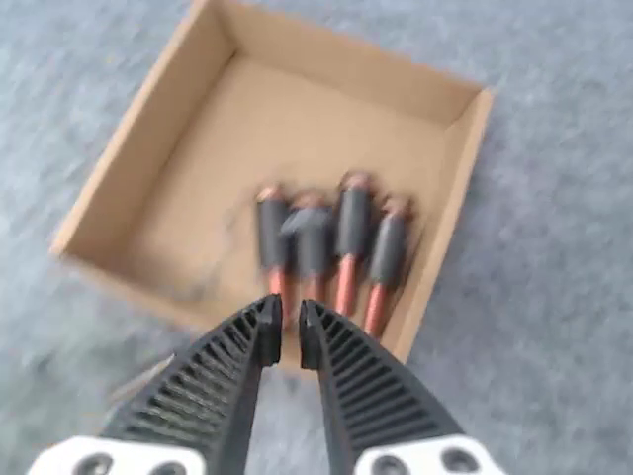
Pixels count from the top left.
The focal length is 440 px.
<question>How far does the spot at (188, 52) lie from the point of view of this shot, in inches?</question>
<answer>8.8 inches</answer>
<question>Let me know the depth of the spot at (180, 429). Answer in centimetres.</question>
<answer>8.0 centimetres</answer>
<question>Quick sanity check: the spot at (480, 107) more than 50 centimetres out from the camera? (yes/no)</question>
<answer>no</answer>
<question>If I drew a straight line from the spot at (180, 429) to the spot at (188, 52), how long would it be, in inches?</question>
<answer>7.7 inches</answer>
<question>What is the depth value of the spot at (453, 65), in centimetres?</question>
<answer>26.3 centimetres</answer>
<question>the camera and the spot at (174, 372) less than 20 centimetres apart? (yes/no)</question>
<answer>yes</answer>
